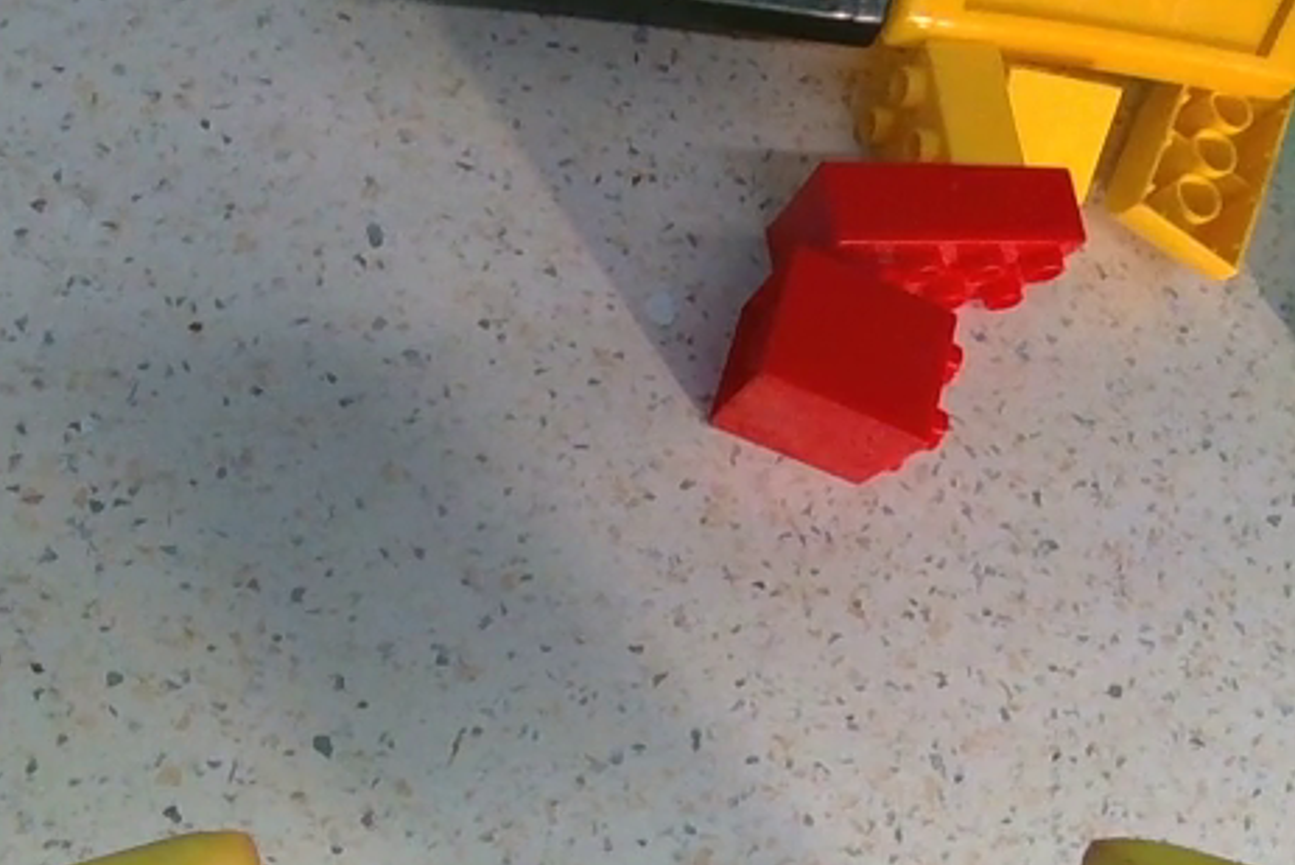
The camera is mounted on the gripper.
If the gripper ignored the item closer to the image's top edge, which of the yellow lego seen at (1201, 149) or the red studded plastic brick seen at (840, 365) would it pick?
=> the red studded plastic brick
Suppose the image were accidentally flipped horizontally. Would the red studded plastic brick seen at (840, 365) then show up to the right or left of the yellow lego seen at (1201, 149)?
=> right
With scissors working down from the picture's top, which of the yellow lego seen at (1201, 149) or the red studded plastic brick seen at (840, 365) do they reach first?
=> the yellow lego
Should I advise someone starting from the yellow lego seen at (1201, 149) to search to the left in the image for the red studded plastic brick seen at (840, 365)?
=> yes
